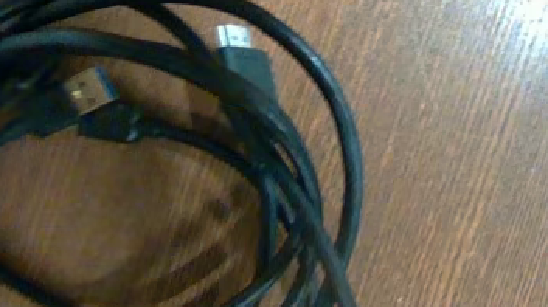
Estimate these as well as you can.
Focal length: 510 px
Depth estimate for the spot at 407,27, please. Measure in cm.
Around 18.8 centimeters.
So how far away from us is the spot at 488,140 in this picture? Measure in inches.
Its depth is about 7.2 inches.
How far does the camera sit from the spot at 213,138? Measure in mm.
Depth: 191 millimeters.
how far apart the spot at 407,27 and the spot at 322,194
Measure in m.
Straight line: 0.071 meters.
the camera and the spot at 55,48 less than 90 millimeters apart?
No
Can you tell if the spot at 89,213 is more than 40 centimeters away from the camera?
No
